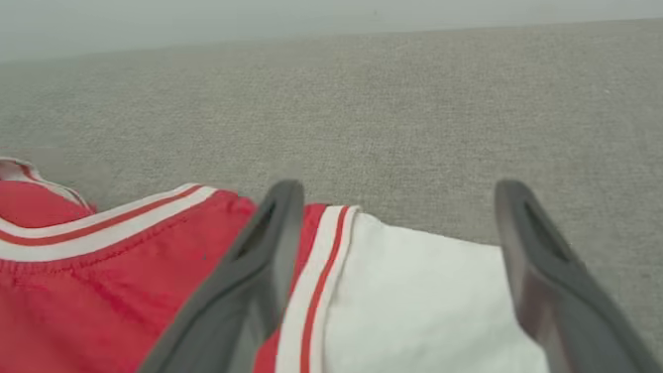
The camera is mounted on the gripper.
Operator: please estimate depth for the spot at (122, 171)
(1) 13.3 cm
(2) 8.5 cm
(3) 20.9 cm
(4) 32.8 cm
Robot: 4
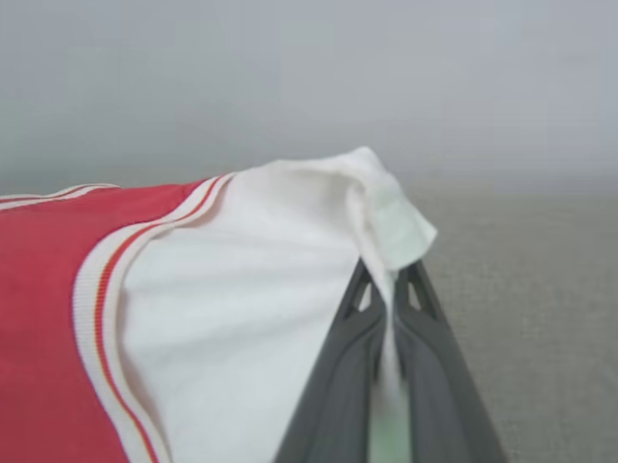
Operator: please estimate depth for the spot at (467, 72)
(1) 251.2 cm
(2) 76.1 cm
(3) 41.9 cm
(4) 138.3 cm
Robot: 3
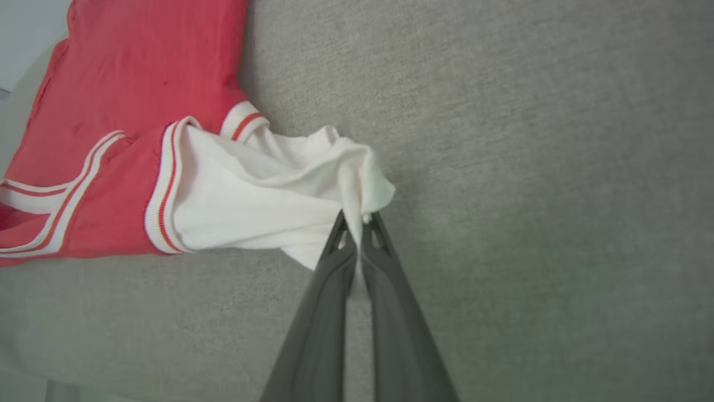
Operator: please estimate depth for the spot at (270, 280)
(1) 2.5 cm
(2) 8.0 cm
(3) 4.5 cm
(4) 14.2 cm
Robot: 4
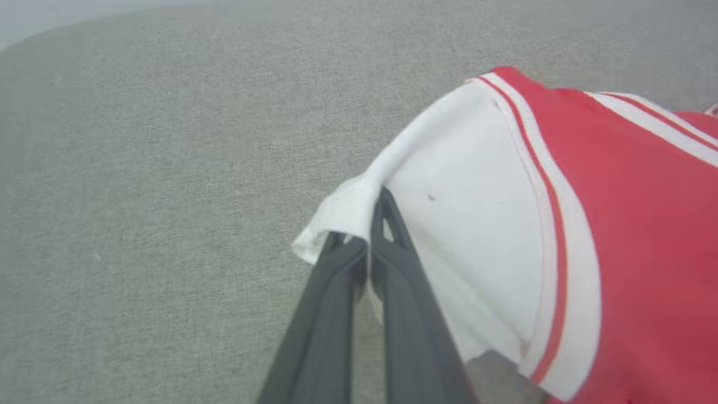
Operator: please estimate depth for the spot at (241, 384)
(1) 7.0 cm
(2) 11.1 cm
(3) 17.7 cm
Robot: 3
